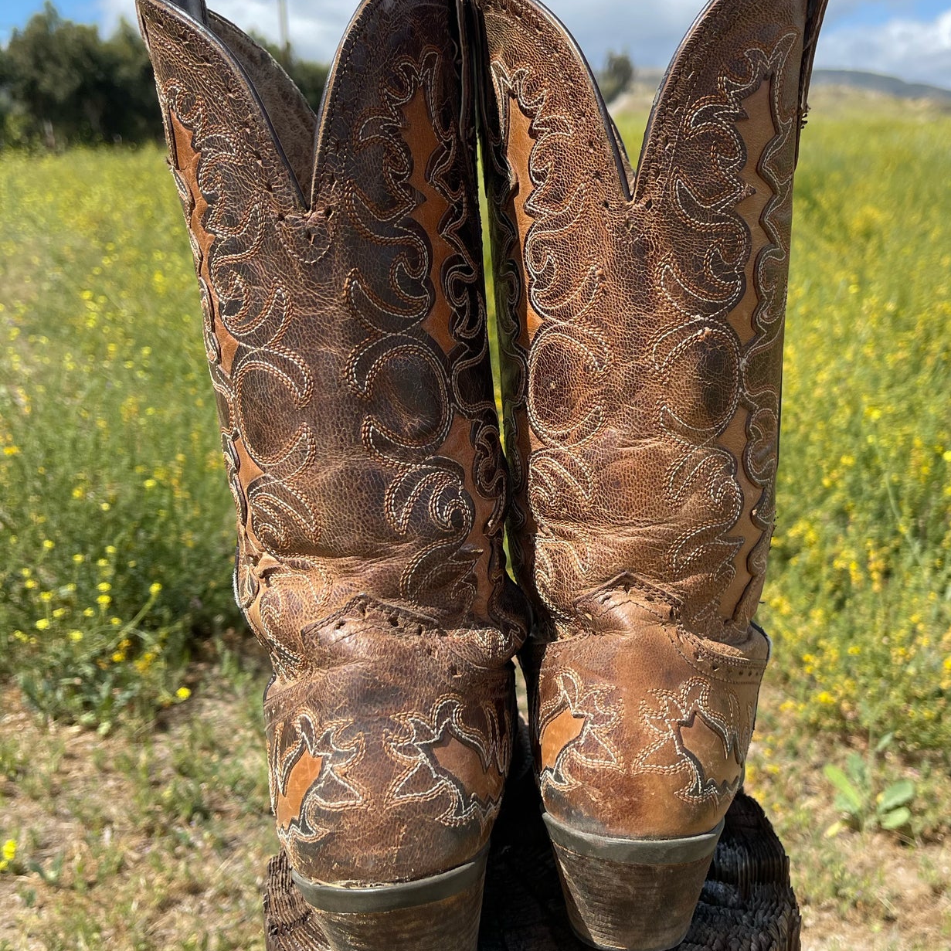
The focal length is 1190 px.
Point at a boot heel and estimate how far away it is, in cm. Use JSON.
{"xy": [404, 932], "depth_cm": 38.9}
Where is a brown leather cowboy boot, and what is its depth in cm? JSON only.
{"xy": [359, 452], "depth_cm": 40.1}
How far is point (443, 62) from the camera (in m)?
0.401
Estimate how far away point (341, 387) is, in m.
0.396
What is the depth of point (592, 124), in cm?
39.5
